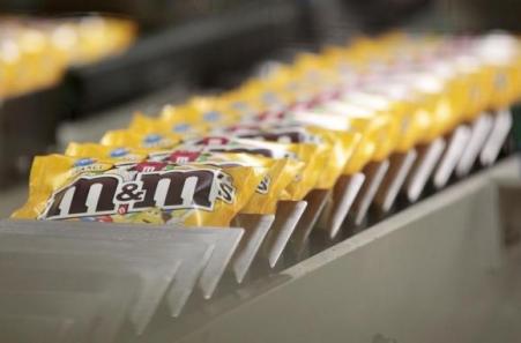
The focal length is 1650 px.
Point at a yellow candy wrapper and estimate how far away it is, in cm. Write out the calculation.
Location: (136, 192)
Edges: (30, 189), (252, 194)
Size in pixels = √((252 − 30)² + (194 − 189)²) = 222 px
True size ≈ 12.0 cm
Distance from the camera = focal length × true size / size in pixels = 1650 × 12.0 / 222 = 89.2 cm
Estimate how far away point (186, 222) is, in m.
0.875
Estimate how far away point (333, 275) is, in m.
0.920
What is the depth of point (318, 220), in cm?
97.0
